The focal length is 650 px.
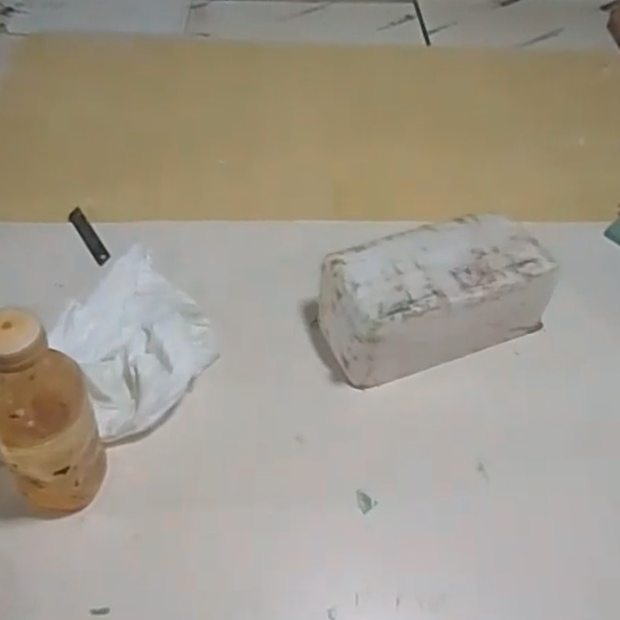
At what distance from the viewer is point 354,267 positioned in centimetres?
61.4

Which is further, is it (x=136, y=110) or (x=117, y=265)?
(x=136, y=110)

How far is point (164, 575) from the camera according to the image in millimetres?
533

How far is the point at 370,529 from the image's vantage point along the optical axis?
0.56 meters

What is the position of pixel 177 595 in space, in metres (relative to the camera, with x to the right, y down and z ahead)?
(-0.106, 0.228, 0.523)

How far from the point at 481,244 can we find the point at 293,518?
1.028ft

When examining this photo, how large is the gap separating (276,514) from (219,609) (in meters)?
0.09

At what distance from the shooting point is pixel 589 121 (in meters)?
0.97

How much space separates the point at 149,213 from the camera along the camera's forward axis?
2.639 feet

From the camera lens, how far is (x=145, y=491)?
572 mm

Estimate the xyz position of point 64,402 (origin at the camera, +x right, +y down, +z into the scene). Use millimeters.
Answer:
(-169, 63, 450)

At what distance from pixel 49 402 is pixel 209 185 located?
445 millimetres

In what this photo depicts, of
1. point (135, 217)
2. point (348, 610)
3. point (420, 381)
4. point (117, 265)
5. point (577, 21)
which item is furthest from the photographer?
point (577, 21)

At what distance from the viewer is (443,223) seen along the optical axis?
65.5 centimetres

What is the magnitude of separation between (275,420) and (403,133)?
0.49 m

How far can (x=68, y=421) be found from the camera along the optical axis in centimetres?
45.9

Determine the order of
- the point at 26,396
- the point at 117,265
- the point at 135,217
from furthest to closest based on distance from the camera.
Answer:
the point at 135,217, the point at 117,265, the point at 26,396

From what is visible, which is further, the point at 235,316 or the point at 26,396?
the point at 235,316

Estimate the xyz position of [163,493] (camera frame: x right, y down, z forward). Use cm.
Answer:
(-12.9, 16.1, 57.3)

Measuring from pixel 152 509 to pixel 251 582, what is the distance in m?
0.11

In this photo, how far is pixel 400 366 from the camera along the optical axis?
24.93 inches

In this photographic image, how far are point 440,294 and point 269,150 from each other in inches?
14.43

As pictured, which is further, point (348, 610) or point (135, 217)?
point (135, 217)
